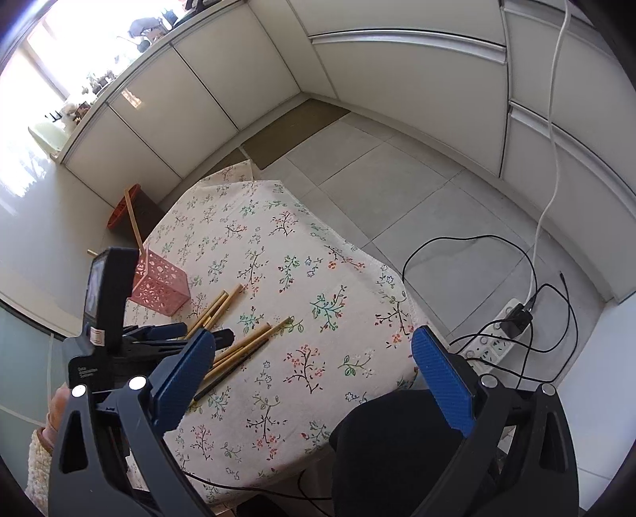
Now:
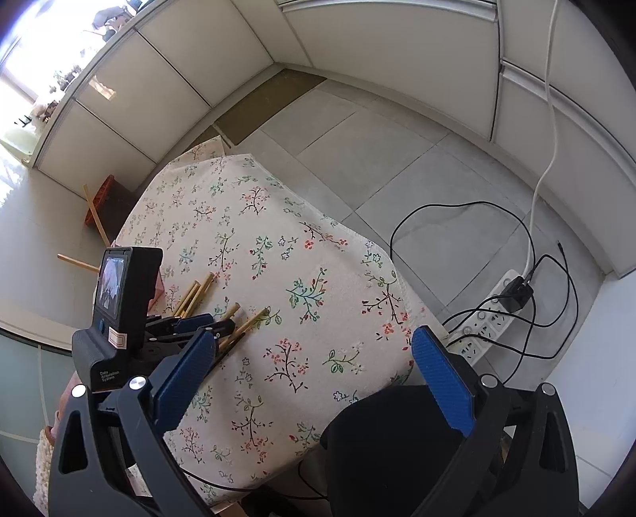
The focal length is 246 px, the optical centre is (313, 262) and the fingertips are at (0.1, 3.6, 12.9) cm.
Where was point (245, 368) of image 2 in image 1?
[266, 370]
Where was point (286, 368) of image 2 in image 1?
[304, 370]
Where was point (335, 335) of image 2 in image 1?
[350, 343]
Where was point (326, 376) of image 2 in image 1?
[340, 379]
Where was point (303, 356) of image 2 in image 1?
[321, 360]
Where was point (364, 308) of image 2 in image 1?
[377, 320]
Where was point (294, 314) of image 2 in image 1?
[315, 324]
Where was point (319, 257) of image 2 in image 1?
[340, 276]
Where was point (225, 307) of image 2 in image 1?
[251, 315]
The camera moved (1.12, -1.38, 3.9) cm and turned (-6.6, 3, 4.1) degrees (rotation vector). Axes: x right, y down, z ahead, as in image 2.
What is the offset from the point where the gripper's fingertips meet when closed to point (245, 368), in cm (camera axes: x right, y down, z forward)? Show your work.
Same point in image 1: (266, 370)
Lens distortion: small
With the camera's turn undone = (266, 370) rotated by (6.6, -3, -4.1) degrees = (261, 342)
Disparity in y = 342 − 368 = -26 px
Pixels from centre = 342 − 262 = 80 px
Depth = (focal length × move down − pixels from centre × move ahead) / disparity = (246 × (-1.38) − 80 × 3.9) / (-26) = (-339.48 − 312) / (-26) = -651.48 / (-26) = 25.1 cm
Right of the camera ≈ -7.6 cm
Down from the camera ≈ 11.9 cm
Offset = (right, down, depth) − fingertips = (-7.6, 11.9, 25.1) − (0.1, 3.6, 12.9) = (-7.7, 8.3, 12.2) cm
If I closed now, would that point be between the fingertips? no
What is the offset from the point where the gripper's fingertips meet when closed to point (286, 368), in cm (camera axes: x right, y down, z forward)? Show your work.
Same point in image 1: (304, 370)
Lens distortion: small
With the camera's turn undone = (304, 370) rotated by (6.6, -3, -4.1) degrees = (298, 339)
Disparity in y = 339 − 368 = -29 px
Pixels from centre = 339 − 262 = 77 px
Depth = (focal length × move down − pixels from centre × move ahead) / disparity = (246 × (-1.38) − 77 × 3.9) / (-29) = (-339.48 − 300.3) / (-29) = -639.78 / (-29) = 22.1 cm
Right of the camera ≈ -2.6 cm
Down from the camera ≈ 10.2 cm
Offset = (right, down, depth) − fingertips = (-2.6, 10.2, 22.1) − (0.1, 3.6, 12.9) = (-2.7, 6.6, 9.2) cm
If I closed now, would that point be between the fingertips? no
